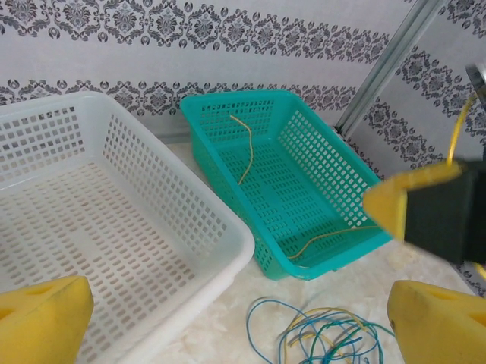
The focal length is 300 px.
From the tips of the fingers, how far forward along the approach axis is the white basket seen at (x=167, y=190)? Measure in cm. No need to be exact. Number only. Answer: 30
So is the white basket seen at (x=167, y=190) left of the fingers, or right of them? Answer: left
